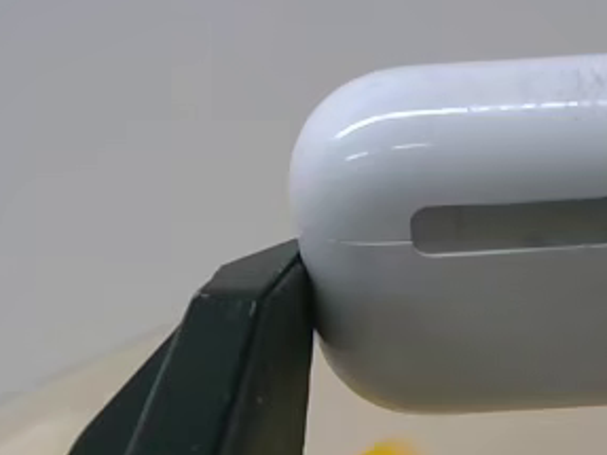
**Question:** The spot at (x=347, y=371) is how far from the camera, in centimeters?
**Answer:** 9.7

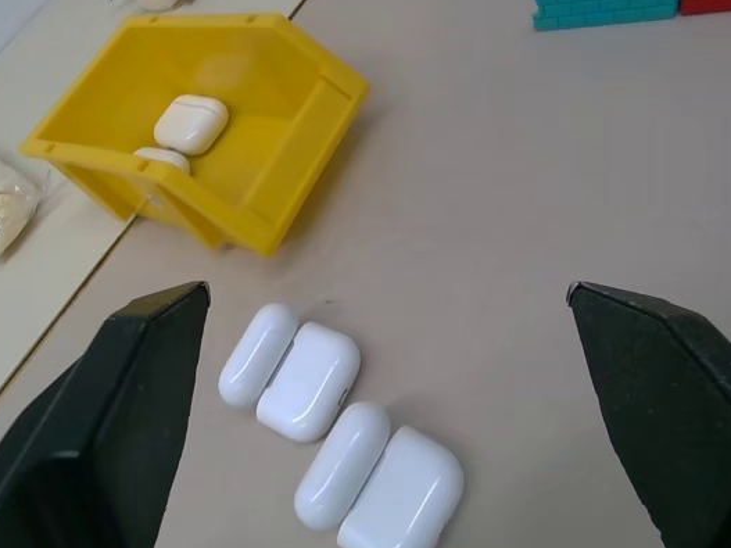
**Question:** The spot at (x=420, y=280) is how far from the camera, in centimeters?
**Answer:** 25.0

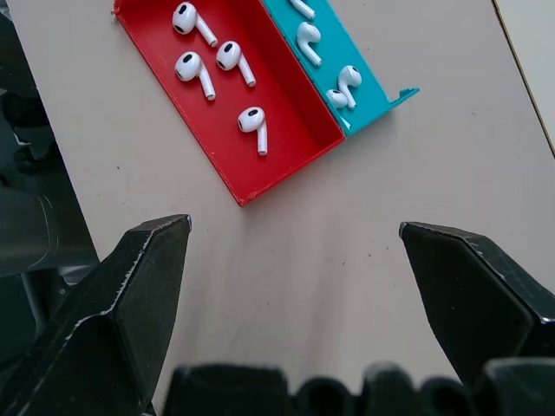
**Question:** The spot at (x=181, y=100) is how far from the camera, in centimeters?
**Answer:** 21.0

